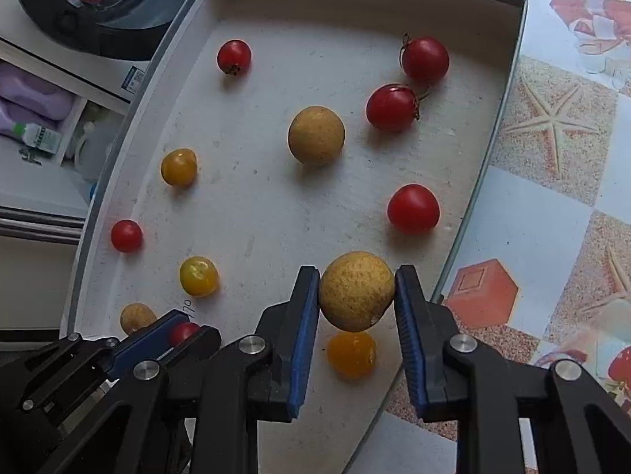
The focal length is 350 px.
If the brown fruit at <138, 316> were knocked straight sideways toward the closer of the photo's left and right edges, which edge would it head for, left or right?
Left

To stop the brown fruit at <138, 316> from being pushed sideways into the round tan fruit at <356, 287>, which side of the brown fruit at <138, 316> should a stopper go on, left or right, as the camera sees it?
Right

